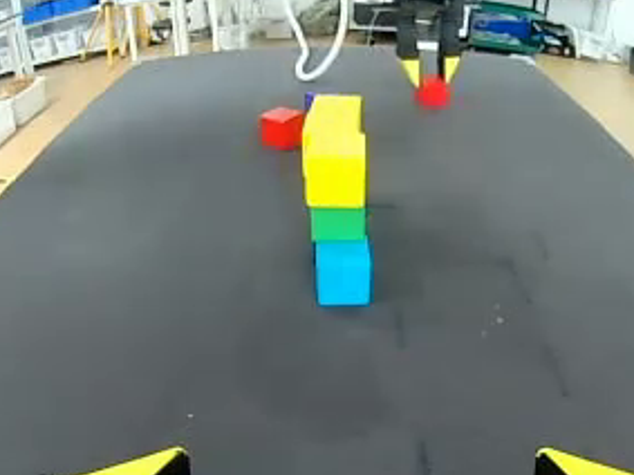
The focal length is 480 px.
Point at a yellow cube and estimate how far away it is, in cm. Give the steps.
Position in the image: (337, 155)
Opposite edges: (336, 135), (336, 207)
Apparent span = 207 - 135 = 72 px
Physical span ≈ 3.7 cm
Depth = focal length · physical span / apparent span = 480 · 3.7 / 72 = 24.7 cm
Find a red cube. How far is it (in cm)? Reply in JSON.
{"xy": [283, 126], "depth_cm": 40.9}
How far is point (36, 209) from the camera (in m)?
0.34
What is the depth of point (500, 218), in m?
0.35
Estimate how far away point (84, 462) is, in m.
0.19
